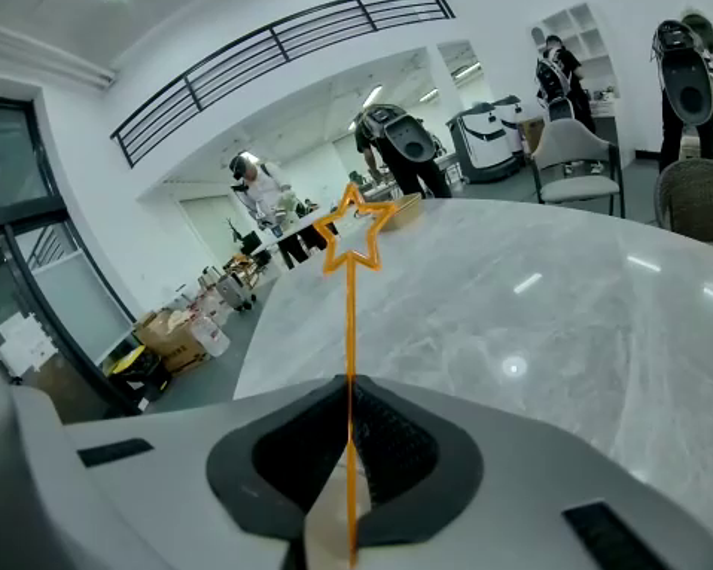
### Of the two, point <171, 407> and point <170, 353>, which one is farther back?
point <170, 353>

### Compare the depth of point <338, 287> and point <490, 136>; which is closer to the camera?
point <338, 287>

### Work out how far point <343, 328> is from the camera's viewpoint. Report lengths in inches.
14.9 inches

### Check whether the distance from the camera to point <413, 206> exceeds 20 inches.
yes

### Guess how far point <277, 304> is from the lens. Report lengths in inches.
23.6 inches

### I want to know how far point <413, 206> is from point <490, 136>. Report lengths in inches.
116.9 inches

